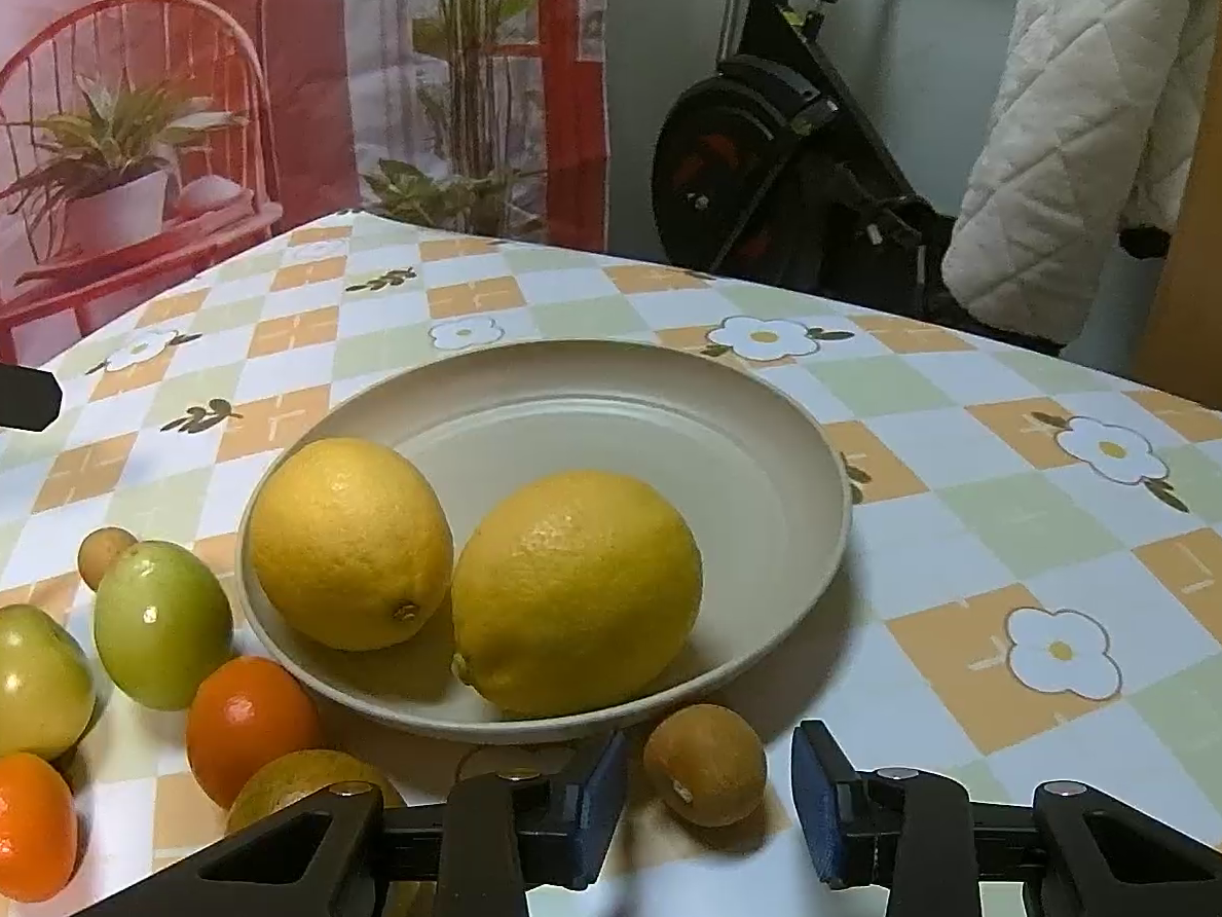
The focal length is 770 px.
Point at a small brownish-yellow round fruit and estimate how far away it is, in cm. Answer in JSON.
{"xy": [706, 763], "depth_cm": 16.0}
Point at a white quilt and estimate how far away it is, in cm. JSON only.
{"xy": [1095, 117], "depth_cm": 54.1}
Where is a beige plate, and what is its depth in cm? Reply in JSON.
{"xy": [757, 484], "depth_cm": 26.5}
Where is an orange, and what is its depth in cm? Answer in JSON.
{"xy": [250, 716], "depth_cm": 15.5}
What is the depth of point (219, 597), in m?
0.188
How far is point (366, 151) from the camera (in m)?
0.849
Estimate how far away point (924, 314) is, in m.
0.997
